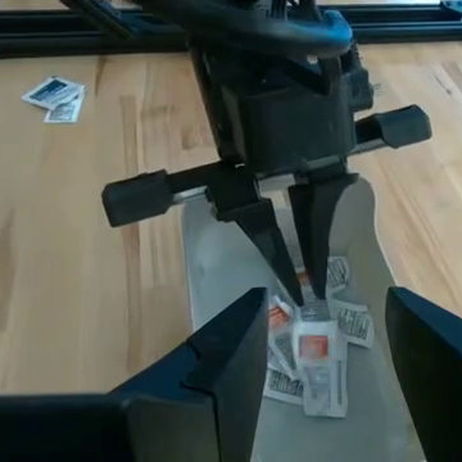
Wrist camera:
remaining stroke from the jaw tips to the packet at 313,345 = 0.16 m
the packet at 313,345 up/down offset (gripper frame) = 0.13 m down
